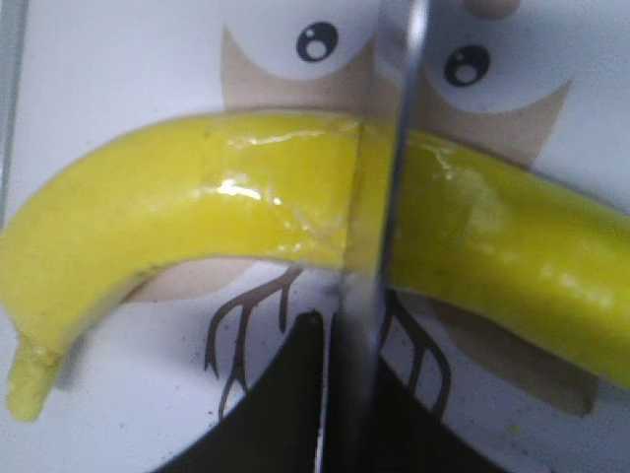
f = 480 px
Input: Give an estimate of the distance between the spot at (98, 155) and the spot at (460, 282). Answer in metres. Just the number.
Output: 0.08
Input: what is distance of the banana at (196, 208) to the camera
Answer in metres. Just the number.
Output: 0.10
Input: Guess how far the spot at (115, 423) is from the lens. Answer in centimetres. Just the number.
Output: 14
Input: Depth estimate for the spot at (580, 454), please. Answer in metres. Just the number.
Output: 0.13
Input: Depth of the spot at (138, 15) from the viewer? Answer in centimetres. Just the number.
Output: 13
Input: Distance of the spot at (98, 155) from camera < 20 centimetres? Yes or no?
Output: Yes
